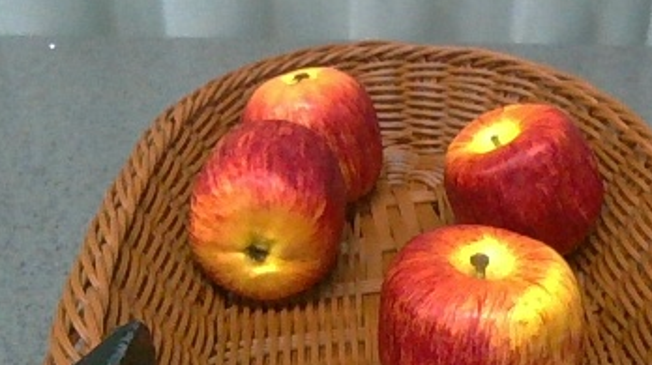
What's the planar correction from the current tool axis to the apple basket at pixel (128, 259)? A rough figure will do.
left by 103 millimeters, down by 94 millimeters
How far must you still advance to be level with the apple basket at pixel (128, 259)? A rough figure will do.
144 millimeters
